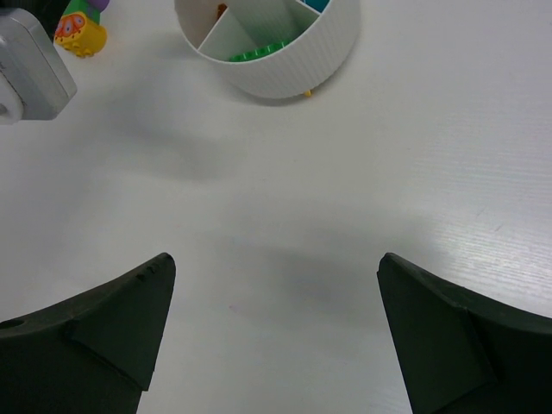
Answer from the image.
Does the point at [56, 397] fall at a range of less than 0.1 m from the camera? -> Yes.
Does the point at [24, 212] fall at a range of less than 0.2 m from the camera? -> No.
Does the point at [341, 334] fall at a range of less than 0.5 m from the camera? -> Yes.
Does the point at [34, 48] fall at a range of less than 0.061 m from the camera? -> No.
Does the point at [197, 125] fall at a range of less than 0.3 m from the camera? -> No.
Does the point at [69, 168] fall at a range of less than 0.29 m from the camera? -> No.
